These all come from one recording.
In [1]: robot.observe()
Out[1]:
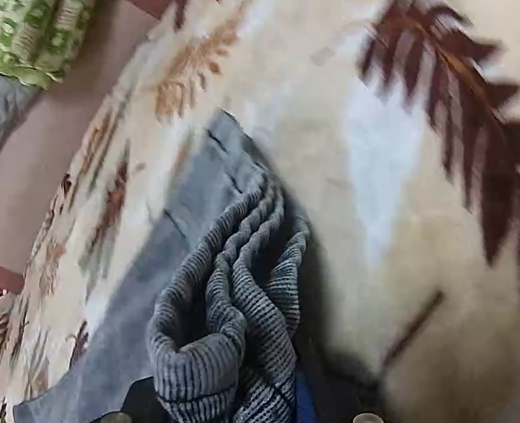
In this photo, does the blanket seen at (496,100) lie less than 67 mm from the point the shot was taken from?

nope

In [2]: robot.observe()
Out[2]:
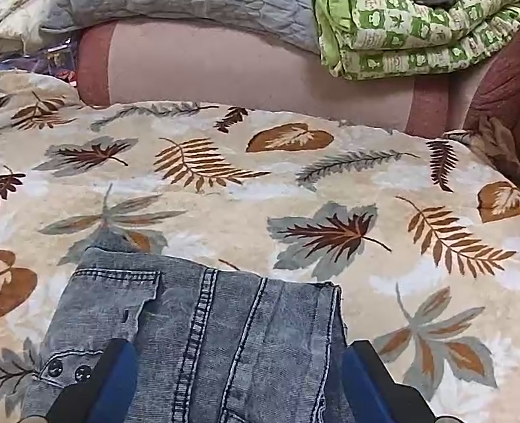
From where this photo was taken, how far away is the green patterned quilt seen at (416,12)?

622 mm

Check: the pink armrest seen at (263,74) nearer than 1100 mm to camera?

yep

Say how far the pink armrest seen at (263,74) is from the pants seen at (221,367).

623 mm

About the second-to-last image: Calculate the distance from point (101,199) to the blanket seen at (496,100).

418 mm

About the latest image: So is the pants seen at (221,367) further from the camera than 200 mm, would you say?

yep

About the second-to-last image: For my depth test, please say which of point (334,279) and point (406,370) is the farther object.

point (334,279)

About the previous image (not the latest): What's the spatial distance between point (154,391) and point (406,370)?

72 mm

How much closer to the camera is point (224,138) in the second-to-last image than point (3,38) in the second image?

539 mm

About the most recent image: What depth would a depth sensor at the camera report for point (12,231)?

426 mm

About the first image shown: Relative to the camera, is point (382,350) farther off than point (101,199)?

nope

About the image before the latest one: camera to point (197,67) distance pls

357 mm

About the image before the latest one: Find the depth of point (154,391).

91 mm

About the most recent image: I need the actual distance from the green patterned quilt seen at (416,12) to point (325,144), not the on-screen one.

295 mm

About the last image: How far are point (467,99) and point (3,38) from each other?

1022 mm

